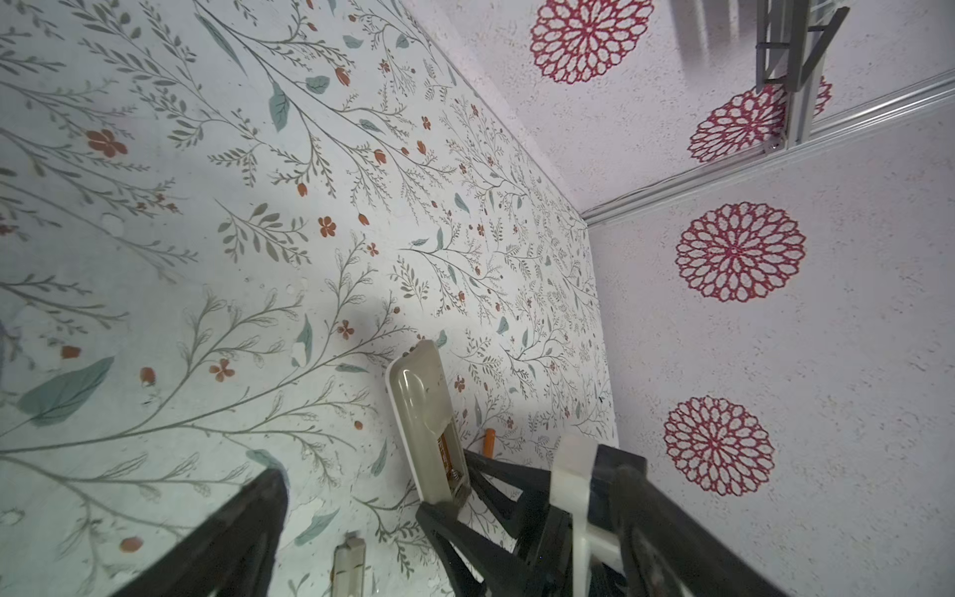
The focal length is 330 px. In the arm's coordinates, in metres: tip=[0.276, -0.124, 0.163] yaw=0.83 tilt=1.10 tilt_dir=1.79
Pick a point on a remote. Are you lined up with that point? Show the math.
Remote: pixel (418, 403)
Going straight down, the gripper lands at: (236, 459)
Offset right in the image ≈ 0.079 m
Offset up in the image ≈ 0.029 m
Image right, in the arm's axes = (cos(yaw), sin(yaw)) = (cos(0.83), sin(0.83)) = (0.675, 0.738)
Image up, in the arm's axes = (-sin(yaw), cos(yaw)) = (-0.738, 0.675)
Move = offset right × image right + offset up × image up = 0.079 × (0.675, 0.738) + 0.029 × (-0.738, 0.675) = (0.032, 0.078) m
New position = tip + move = (0.276, -0.124) + (0.032, 0.078) = (0.308, -0.046) m
Distance to move = √(0.032² + 0.078²) = 0.084 m
Lined up (within 0.02 m)? 0.084 ≥ 0.02, so no
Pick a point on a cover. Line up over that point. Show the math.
Cover: pixel (347, 566)
Going straight down, the gripper lands at: (236, 459)
Offset right in the image ≈ 0.081 m
Offset up in the image ≈ -0.067 m
Image right, in the arm's axes = (cos(yaw), sin(yaw)) = (cos(0.83), sin(0.83)) = (0.675, 0.738)
Image up, in the arm's axes = (-sin(yaw), cos(yaw)) = (-0.738, 0.675)
Move = offset right × image right + offset up × image up = 0.081 × (0.675, 0.738) + (-0.067) × (-0.738, 0.675) = (0.104, 0.015) m
New position = tip + move = (0.276, -0.124) + (0.104, 0.015) = (0.380, -0.109) m
Distance to move = √(0.104² + 0.015²) = 0.105 m
Already lined up (within 0.02 m)? 0.105 ≥ 0.02, so no
